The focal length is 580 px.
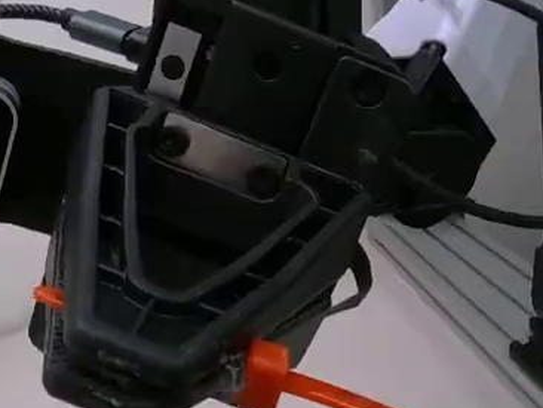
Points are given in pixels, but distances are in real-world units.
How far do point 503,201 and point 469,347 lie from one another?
38.2 centimetres

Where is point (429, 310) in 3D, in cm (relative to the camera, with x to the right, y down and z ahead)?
(19.8, 13.5, 72.8)

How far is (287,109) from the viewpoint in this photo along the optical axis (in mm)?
154

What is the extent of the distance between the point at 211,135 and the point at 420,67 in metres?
0.14

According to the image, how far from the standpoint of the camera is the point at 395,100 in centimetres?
14.7

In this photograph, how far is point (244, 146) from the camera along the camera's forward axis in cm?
13.6

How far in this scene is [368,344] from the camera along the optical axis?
0.69 m

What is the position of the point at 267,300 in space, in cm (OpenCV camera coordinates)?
(-0.1, 1.6, 9.6)

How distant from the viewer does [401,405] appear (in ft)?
1.91

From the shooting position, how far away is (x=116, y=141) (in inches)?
4.78

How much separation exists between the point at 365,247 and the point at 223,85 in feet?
2.64

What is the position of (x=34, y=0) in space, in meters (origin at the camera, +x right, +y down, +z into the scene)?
(-0.332, -0.284, 0.823)

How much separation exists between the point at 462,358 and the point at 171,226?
1.882 ft

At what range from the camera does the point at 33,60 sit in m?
0.15

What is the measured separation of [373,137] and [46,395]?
29.07 inches

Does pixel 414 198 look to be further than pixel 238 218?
Yes

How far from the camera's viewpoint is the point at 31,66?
0.15m

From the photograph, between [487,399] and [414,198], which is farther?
[487,399]

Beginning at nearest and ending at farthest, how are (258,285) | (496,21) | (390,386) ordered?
(258,285) < (496,21) < (390,386)

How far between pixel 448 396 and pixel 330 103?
51.1 cm

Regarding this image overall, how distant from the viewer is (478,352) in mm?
618

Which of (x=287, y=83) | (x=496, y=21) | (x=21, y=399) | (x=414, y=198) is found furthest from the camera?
(x=21, y=399)
